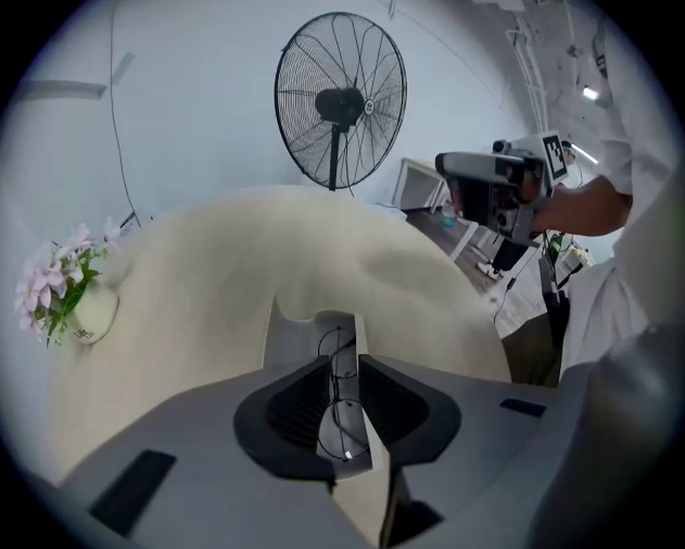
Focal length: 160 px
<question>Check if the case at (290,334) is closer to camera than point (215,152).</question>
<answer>yes</answer>
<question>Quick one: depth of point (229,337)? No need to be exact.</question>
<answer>approx. 18 cm</answer>
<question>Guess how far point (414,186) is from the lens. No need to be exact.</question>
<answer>approx. 174 cm</answer>
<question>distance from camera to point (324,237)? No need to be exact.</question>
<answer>approx. 33 cm</answer>
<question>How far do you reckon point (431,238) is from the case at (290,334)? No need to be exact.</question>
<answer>approx. 194 cm</answer>
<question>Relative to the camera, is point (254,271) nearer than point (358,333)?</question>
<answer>no</answer>
